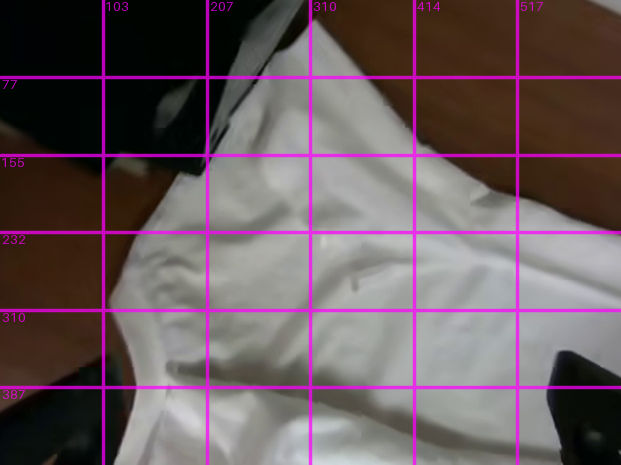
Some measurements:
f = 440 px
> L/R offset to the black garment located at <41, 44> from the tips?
left: 16.8 centimetres
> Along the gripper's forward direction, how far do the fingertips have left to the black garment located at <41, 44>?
19.2 centimetres
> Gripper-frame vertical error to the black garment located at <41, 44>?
up: 5.4 centimetres
